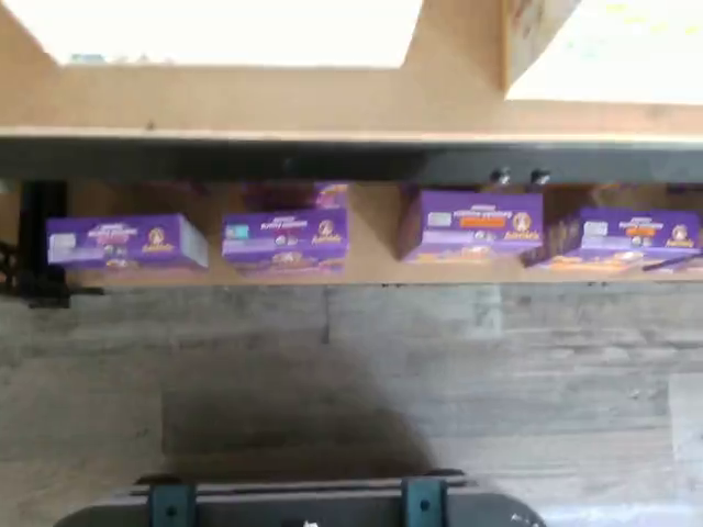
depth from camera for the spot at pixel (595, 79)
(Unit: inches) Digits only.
10.4
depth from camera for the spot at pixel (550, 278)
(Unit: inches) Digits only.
38.0
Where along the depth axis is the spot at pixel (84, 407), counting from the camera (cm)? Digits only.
96.6
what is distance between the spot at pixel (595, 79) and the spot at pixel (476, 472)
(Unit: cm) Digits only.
81.7
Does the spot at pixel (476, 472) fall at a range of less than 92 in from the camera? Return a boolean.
true
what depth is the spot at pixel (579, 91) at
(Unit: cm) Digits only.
28.0
